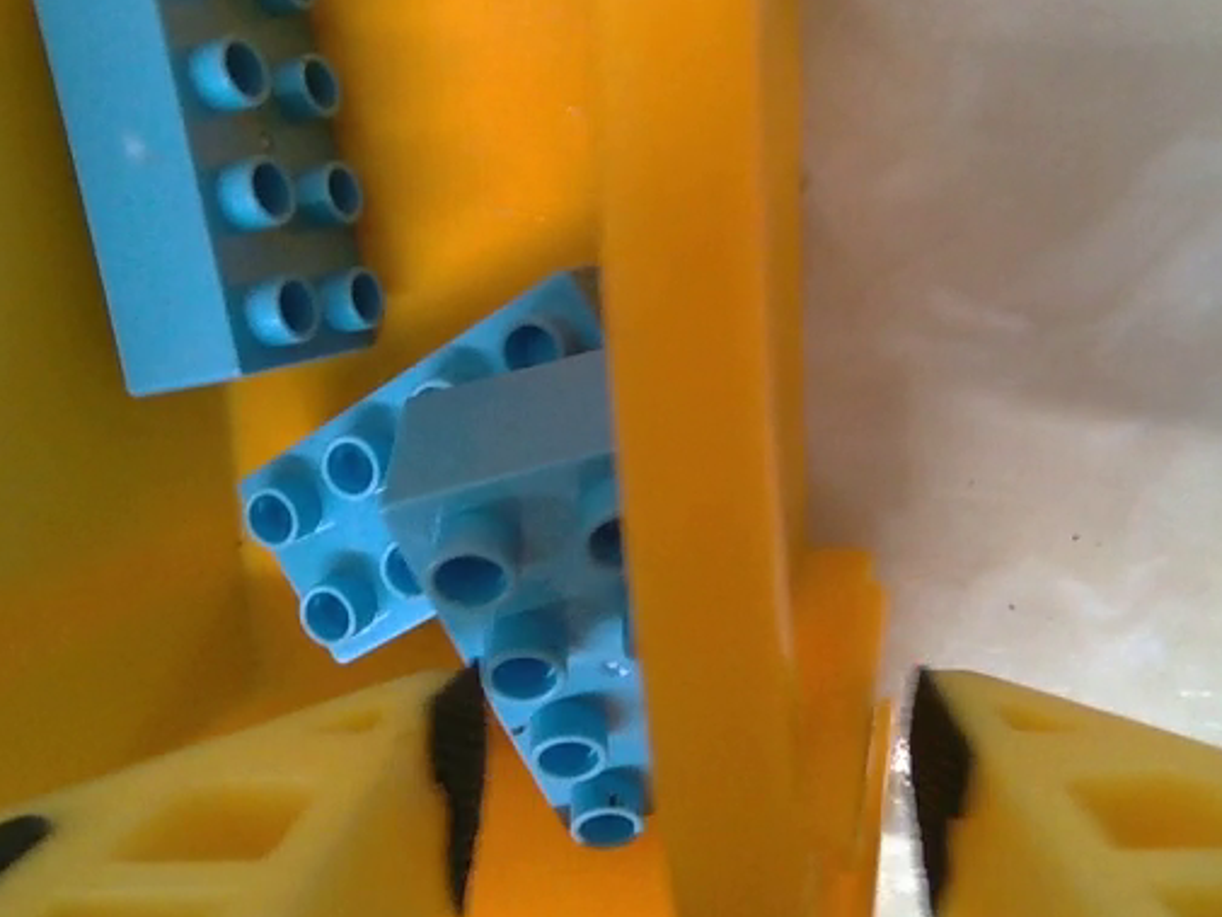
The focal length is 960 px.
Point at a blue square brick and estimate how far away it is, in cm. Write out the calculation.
Pixel: (194, 83)
Endpoints: (73, 157), (339, 93)
Apparent span = √((339 − 73)² + (157 − 93)²) = 274 px
Real span ≈ 3.6 cm
Distance = focal length × real span / apparent span = 960 × 3.6 / 274 = 12.6 cm
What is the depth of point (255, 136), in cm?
13.0
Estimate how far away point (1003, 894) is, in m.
0.069
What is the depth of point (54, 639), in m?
0.129
